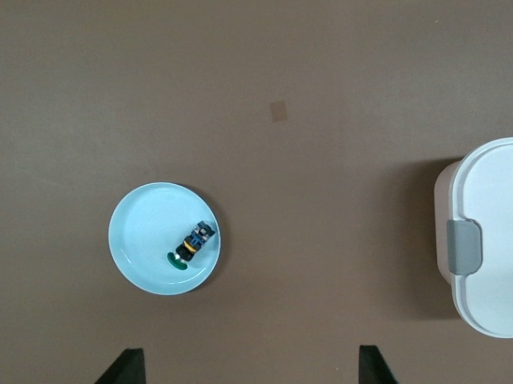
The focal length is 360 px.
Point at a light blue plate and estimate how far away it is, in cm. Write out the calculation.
Position in the image: (152, 220)
Endpoints: (108, 238), (220, 238)
Span in the image = 220 − 108 = 112 px
Real span ≈ 18.4 cm
Distance = focal length × real span / span in the image = 360 × 18.4 / 112 = 59.1 cm
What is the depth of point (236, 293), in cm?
60.3
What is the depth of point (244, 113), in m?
0.561
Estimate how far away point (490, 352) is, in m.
0.587
